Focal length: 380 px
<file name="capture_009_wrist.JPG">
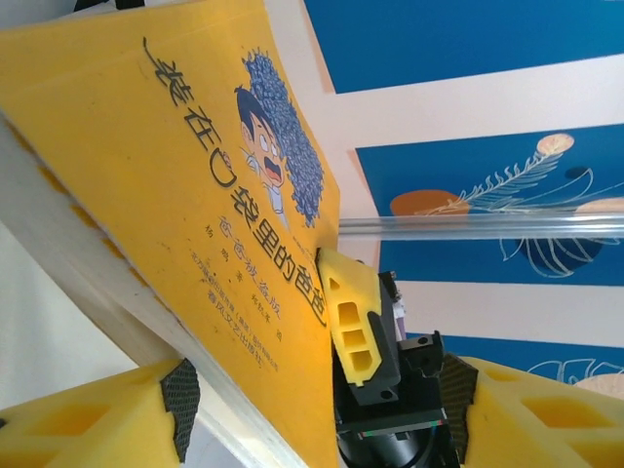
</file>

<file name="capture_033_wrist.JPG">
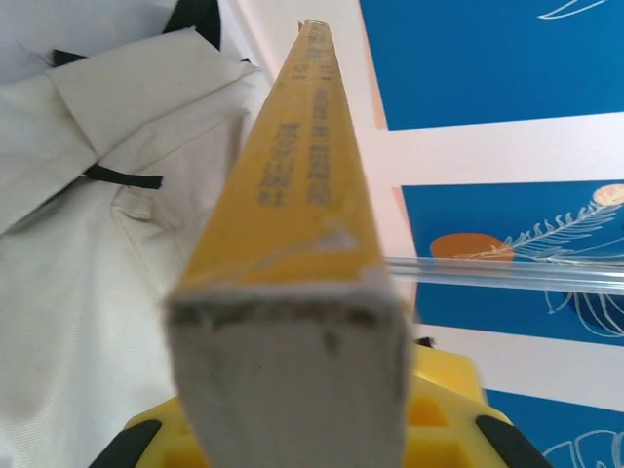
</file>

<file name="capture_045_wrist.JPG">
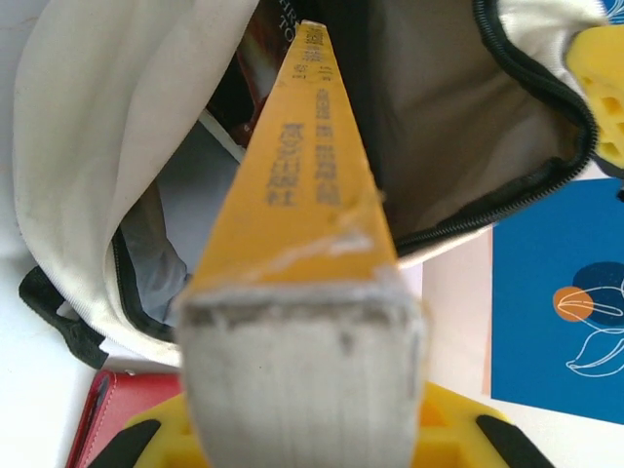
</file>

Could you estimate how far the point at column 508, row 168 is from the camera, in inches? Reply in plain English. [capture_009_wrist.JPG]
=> Approximately 25.8 in.
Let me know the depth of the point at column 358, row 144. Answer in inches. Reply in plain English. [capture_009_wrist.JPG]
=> Close to 25.5 in.
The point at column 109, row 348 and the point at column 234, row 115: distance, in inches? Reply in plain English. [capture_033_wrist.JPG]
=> The distance is about 8.8 in.
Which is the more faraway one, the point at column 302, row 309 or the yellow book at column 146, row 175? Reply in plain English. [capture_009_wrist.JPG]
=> The point at column 302, row 309 is the more distant one.
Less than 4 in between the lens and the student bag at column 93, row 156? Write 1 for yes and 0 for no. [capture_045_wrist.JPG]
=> 0
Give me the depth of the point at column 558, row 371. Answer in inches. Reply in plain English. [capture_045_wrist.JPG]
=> 26.5 in or so.
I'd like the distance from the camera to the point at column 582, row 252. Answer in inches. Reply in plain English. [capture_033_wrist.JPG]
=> 27.5 in, roughly.
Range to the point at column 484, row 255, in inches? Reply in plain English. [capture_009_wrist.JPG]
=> It's about 31.5 in away.
